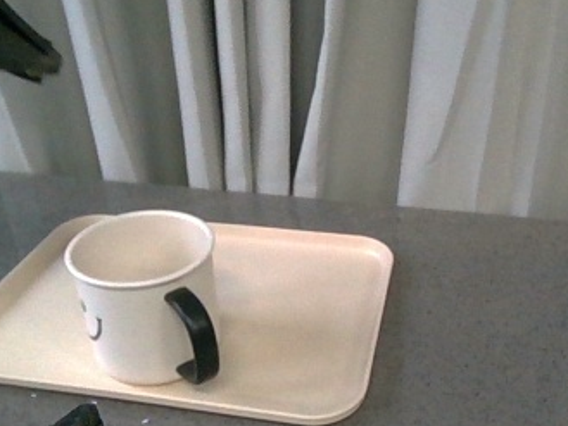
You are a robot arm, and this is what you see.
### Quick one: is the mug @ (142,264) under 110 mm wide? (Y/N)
Y.

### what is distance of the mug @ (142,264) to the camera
~18.6 in.

